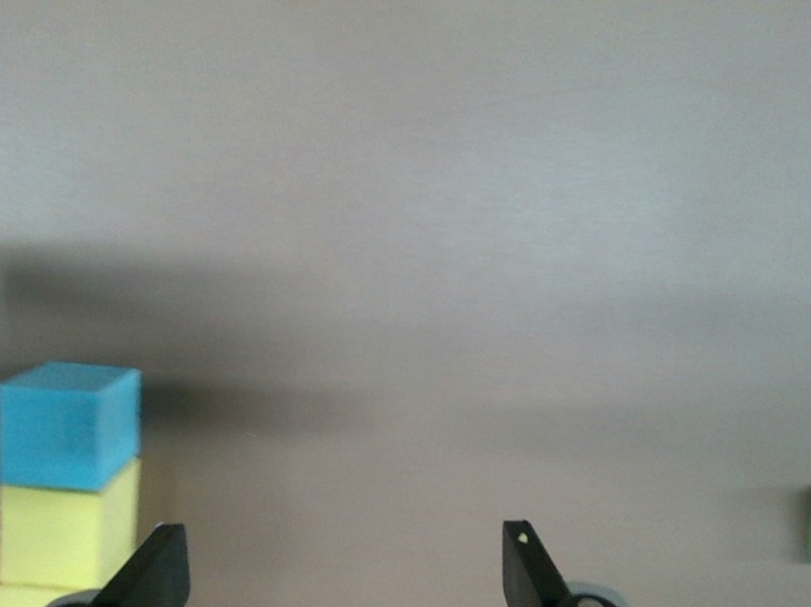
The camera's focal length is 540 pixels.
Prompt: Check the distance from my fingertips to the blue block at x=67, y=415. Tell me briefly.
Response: About 22.4 cm.

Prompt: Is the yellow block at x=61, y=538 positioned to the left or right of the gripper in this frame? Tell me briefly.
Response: Left, no doubt.

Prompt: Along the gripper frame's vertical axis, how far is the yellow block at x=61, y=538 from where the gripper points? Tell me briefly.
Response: Go 8.0 cm down.

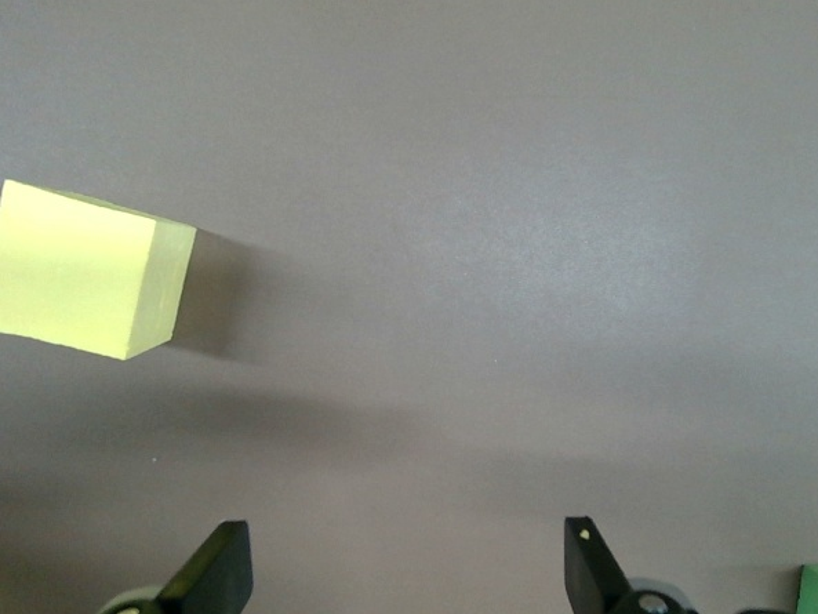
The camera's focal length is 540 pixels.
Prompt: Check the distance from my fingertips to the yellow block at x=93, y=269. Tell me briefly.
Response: About 17.7 cm.

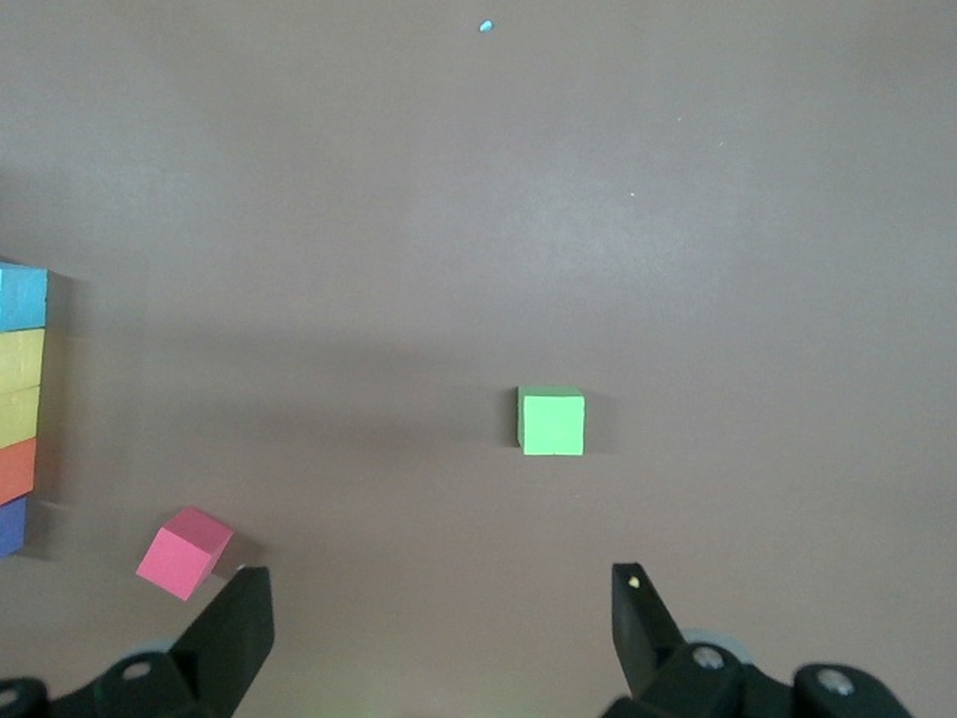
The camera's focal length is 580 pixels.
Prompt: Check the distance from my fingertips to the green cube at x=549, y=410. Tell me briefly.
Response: About 41.0 cm.

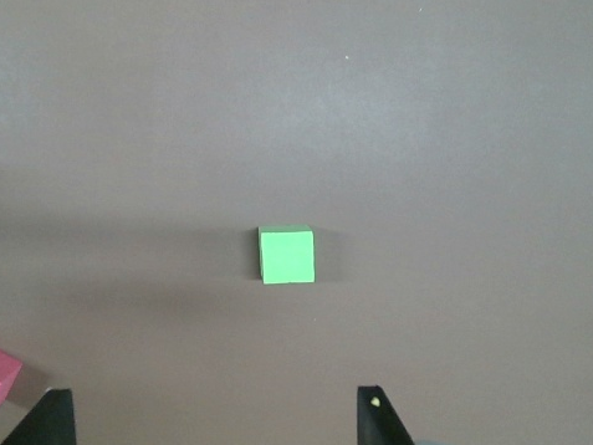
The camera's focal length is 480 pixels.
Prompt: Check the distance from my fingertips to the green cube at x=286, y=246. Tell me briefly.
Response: About 38.7 cm.

